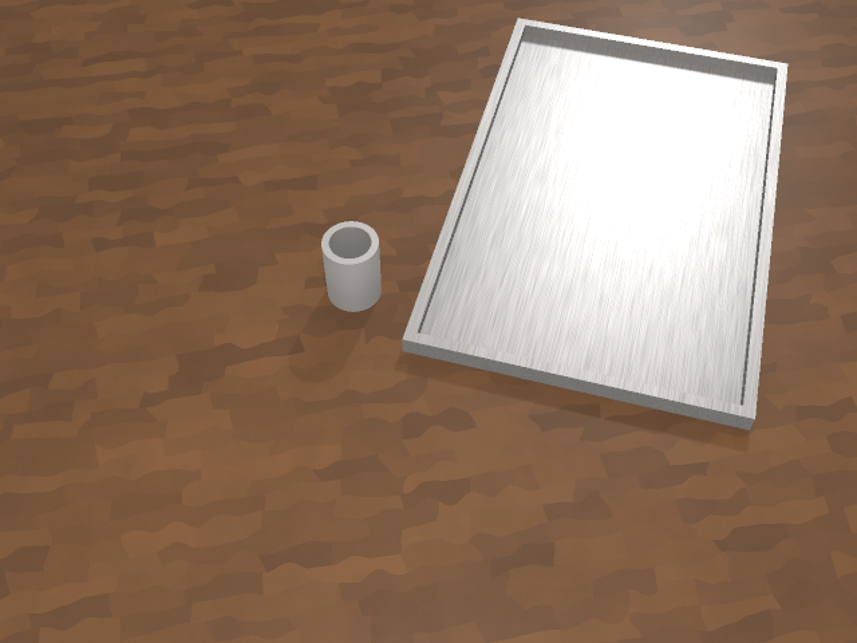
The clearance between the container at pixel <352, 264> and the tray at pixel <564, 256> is 1 inch.
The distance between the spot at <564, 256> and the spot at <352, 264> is 5 inches.
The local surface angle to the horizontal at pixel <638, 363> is 0°.
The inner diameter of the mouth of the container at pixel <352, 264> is 1 inch.
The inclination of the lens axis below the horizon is 53°.
